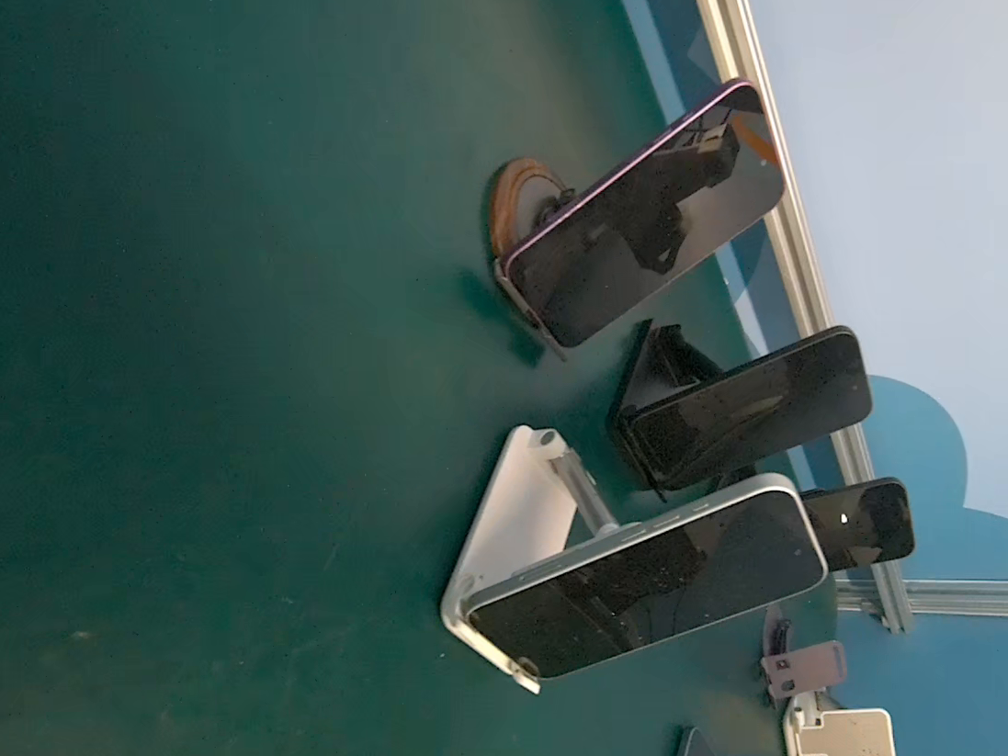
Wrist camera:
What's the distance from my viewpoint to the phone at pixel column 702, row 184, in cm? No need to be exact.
30 centimeters

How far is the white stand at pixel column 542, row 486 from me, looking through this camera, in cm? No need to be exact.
33 centimeters

